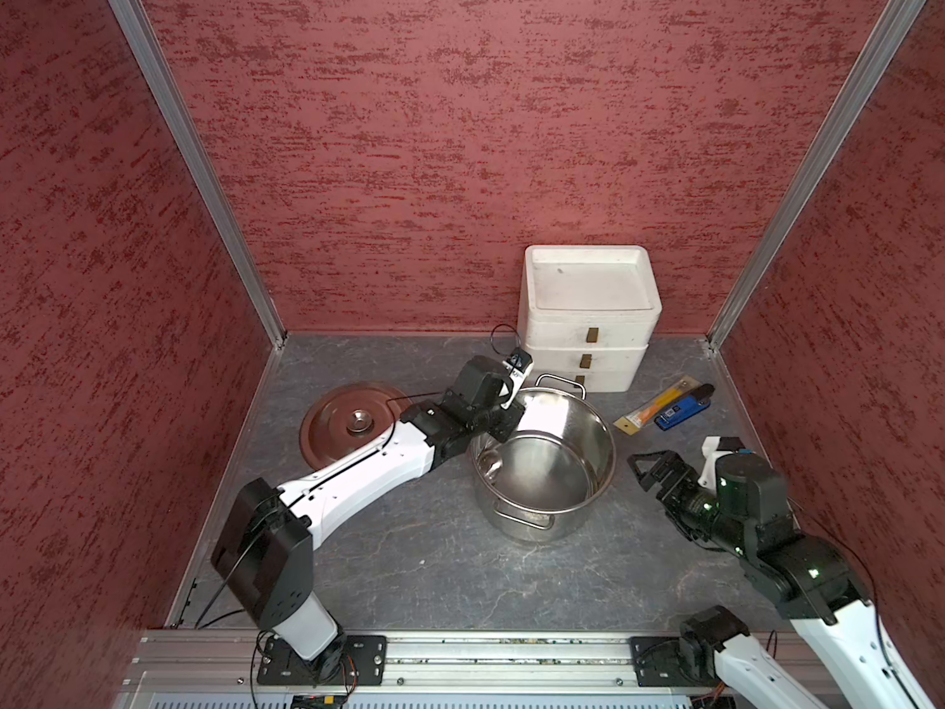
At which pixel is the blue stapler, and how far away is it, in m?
(699, 398), 1.085 m
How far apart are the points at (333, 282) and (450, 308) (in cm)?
30.1
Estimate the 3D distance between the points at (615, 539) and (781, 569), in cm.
43.4
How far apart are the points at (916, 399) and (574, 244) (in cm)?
66.3
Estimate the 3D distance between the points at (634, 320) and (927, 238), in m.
0.444
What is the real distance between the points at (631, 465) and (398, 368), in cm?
66.5
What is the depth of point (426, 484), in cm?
96.1
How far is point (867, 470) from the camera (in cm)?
79.2
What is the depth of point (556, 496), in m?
0.945
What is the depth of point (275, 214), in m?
0.999
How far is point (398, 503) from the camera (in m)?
0.931
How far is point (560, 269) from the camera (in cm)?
103.4
